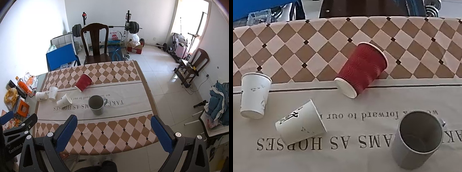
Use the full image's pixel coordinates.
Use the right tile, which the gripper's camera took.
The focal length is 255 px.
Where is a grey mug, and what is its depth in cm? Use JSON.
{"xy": [417, 139], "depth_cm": 48.4}
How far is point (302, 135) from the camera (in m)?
0.50
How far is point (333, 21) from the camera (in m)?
0.73
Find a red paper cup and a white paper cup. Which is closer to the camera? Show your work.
Red paper cup: pixel (363, 69), depth ~ 54.7 cm
White paper cup: pixel (301, 122), depth ~ 49.4 cm
Compare the depths: 49.4 < 54.7
Closer to the camera: white paper cup
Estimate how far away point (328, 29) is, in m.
0.71
